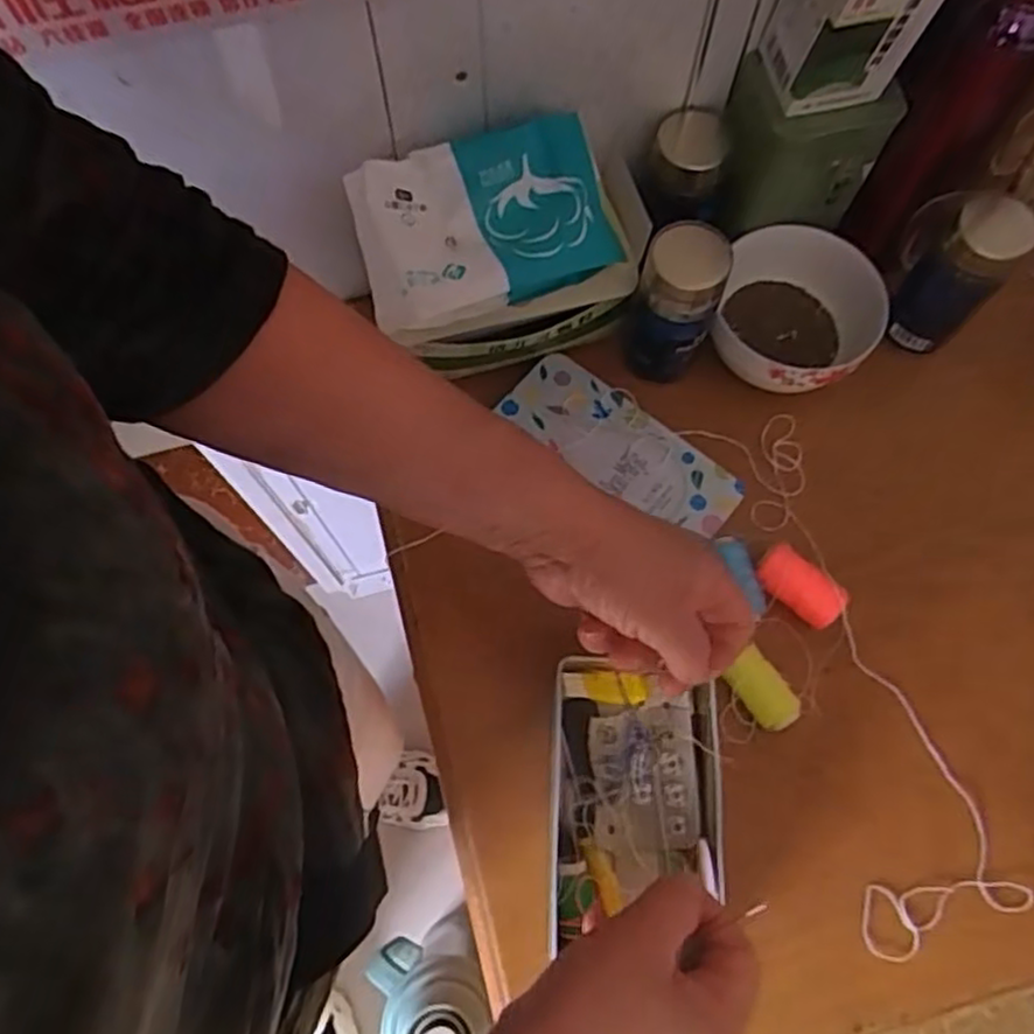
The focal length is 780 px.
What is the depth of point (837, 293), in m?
0.501
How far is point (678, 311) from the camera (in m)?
0.469
